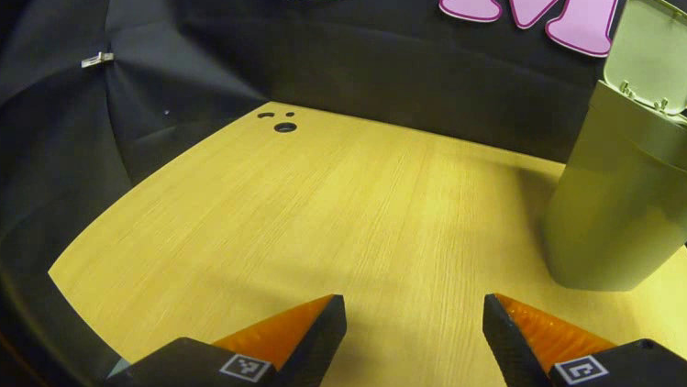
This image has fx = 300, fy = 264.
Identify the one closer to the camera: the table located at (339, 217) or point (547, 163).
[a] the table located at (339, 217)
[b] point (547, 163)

[a] the table located at (339, 217)

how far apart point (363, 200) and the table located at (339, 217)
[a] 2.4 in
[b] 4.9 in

[a] 2.4 in

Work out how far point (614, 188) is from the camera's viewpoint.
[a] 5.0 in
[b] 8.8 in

[b] 8.8 in

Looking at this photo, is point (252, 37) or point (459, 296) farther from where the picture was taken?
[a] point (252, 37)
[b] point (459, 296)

[a] point (252, 37)

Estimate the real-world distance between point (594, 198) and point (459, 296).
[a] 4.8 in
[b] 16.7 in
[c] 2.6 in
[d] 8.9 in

[d] 8.9 in

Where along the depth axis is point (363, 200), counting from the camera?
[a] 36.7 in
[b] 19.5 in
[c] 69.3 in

[b] 19.5 in

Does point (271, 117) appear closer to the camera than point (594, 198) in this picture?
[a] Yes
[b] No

[b] No

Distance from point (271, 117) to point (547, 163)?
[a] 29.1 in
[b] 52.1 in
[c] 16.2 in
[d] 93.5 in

[a] 29.1 in

